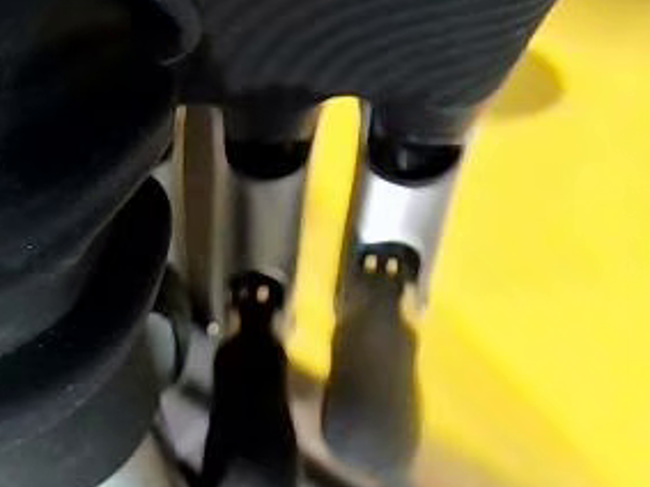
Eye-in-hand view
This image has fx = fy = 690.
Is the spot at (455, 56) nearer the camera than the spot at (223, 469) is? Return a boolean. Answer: true
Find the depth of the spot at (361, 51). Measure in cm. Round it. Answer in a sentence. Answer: It's roughly 9 cm from the lens.
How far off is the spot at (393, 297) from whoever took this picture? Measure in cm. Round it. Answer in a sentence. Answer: The spot at (393, 297) sits about 13 cm away.
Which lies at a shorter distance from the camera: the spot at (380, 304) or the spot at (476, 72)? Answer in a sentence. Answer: The spot at (476, 72) is closer.
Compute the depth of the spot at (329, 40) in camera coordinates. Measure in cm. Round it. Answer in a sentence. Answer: Its depth is about 9 cm.
